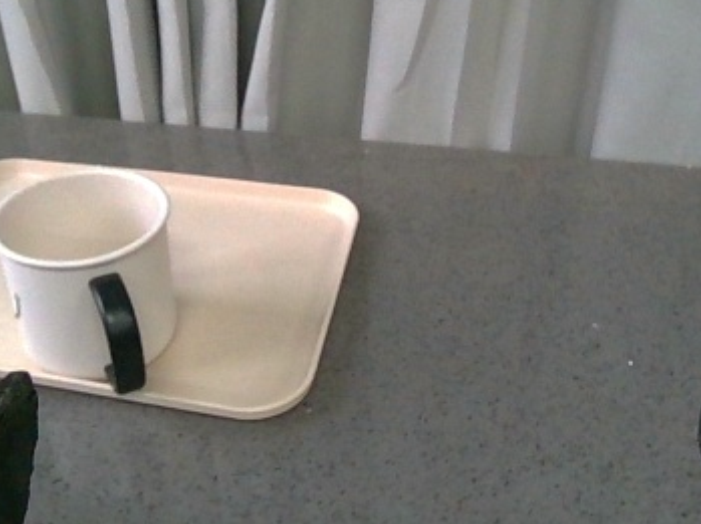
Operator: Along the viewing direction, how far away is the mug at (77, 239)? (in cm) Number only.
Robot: 47.8
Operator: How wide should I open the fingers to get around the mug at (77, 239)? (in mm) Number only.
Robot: 84
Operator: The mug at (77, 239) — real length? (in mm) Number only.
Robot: 119
